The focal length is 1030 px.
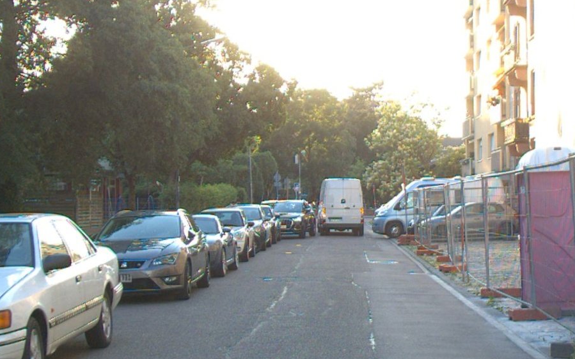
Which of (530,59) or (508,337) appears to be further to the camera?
(530,59)

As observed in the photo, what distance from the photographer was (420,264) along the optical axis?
89.5ft

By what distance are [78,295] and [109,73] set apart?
18386 mm

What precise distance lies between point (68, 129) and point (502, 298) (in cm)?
1530

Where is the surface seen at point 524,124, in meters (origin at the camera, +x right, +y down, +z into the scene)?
(11.12, -2.45, 47.71)

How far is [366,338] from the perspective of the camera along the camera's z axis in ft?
38.7

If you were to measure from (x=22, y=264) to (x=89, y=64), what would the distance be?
704 inches

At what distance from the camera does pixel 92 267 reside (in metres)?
10.6

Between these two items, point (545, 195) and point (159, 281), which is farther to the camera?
point (159, 281)

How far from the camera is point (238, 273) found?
24005 millimetres

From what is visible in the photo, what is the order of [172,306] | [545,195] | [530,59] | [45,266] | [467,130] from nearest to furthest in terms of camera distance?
1. [45,266]
2. [545,195]
3. [172,306]
4. [530,59]
5. [467,130]

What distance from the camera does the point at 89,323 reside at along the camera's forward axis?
34.0 ft

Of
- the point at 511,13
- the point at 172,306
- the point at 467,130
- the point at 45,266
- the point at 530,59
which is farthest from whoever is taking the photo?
the point at 467,130

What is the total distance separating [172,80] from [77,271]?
22.5m

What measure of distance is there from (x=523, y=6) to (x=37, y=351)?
4244 cm

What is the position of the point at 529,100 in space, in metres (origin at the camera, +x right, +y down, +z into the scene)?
(10.86, -3.39, 45.59)

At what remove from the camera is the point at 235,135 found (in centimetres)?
5444

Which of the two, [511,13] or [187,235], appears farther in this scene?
[511,13]

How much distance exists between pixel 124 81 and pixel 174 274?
12126 millimetres

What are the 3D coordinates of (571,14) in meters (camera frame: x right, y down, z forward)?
(9.29, -5.17, 33.25)

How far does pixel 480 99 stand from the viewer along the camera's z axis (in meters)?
68.0

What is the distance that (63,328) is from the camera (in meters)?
9.30

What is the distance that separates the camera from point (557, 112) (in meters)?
35.3
